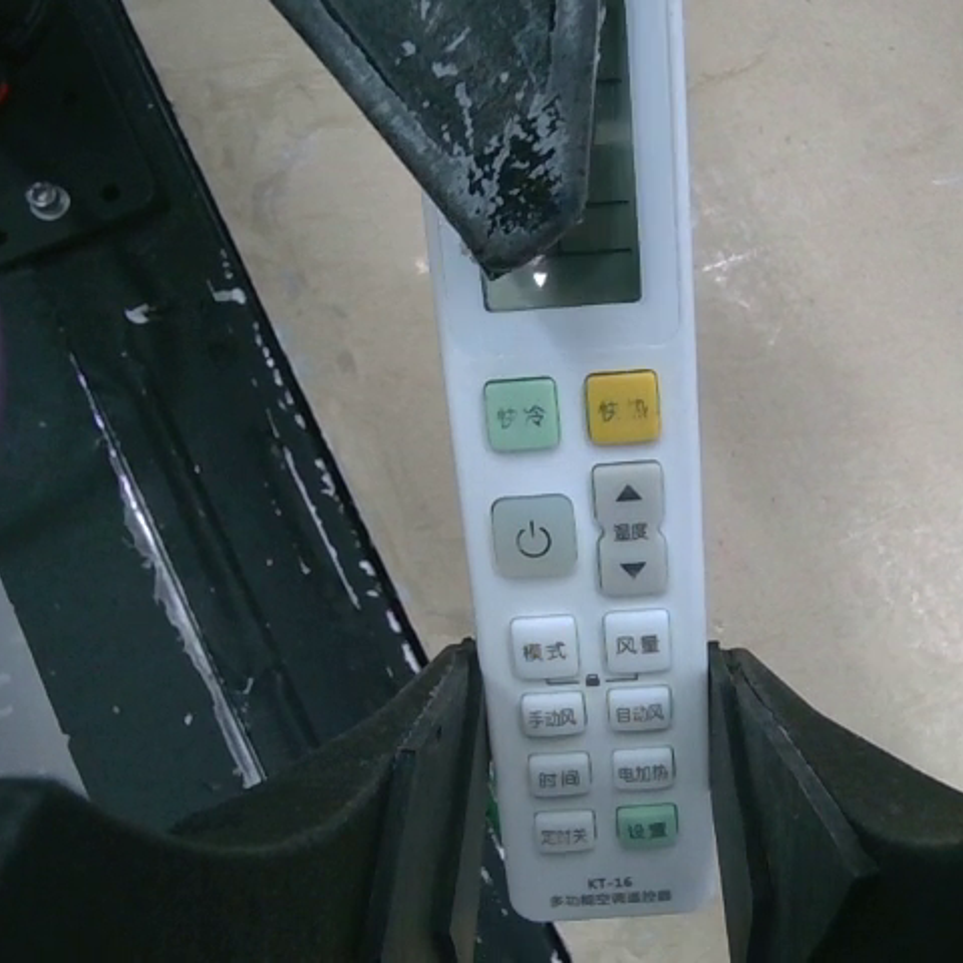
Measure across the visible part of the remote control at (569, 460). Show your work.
Real size ~ 3.4 cm
Edges: (458, 465), (698, 455)
Size in pixels = sqrt((698 - 458)**2 + (465 - 455)**2) = 240 px
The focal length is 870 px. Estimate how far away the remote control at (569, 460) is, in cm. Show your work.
Depth = focal length * real size / size in pixels = 870 * 3.4 / 240 = 12.3 cm
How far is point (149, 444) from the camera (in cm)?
29.9
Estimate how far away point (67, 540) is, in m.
0.289
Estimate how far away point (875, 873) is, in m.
0.055
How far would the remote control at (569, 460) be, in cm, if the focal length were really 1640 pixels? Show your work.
Depth = focal length * real size / size in pixels = 1640 * 3.4 / 240 = 23.2 cm
